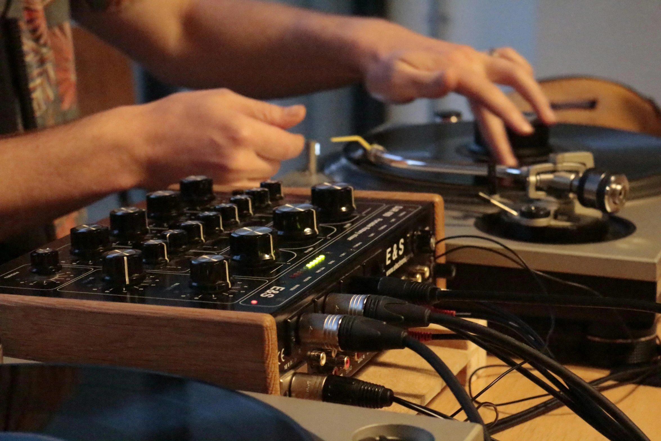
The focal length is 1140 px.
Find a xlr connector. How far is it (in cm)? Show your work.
Pixel: (348, 332)
Edges: (298, 328), (404, 338)
Size in the image = √((404 − 298)² + (338 − 328)²) = 106 px
Physical size ≈ 6.3 cm
Distance from the camera = focal length × physical size ÷ size in the image = 1140 × 6.3 ÷ 106 = 67.8 cm
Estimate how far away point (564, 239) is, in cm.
84.9
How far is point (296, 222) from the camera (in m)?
0.758
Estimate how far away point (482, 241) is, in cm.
86.3
